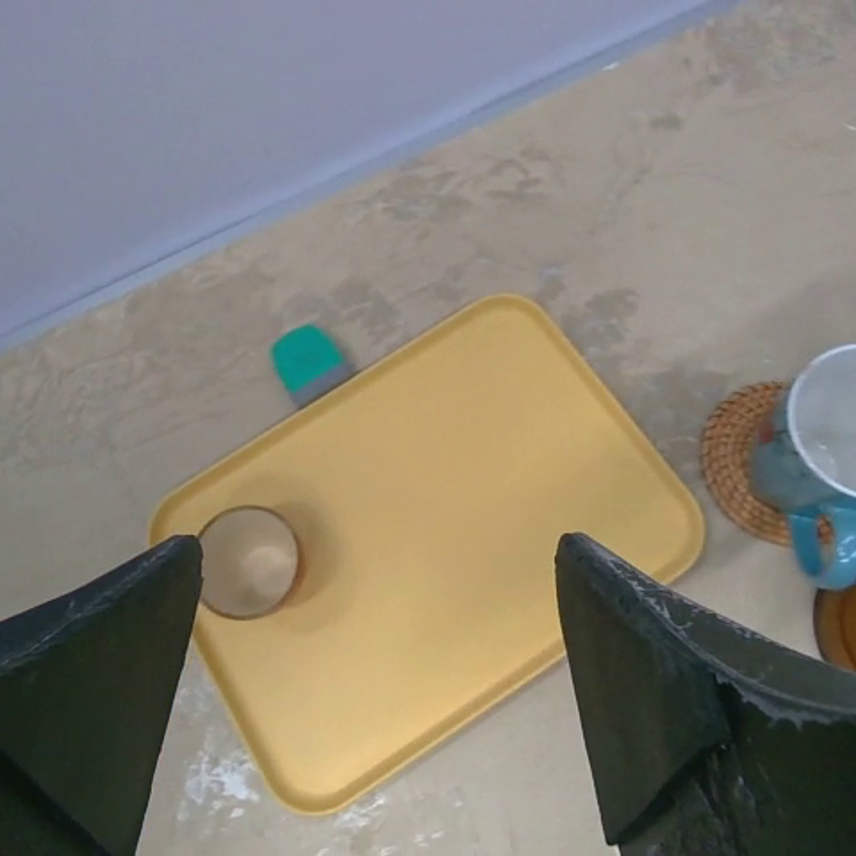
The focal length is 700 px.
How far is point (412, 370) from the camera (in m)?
0.479
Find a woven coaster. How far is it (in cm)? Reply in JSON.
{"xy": [730, 432], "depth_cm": 44.6}
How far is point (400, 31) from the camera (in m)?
0.468
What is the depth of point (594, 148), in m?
0.526
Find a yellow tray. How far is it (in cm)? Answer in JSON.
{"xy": [432, 482], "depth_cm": 45.4}
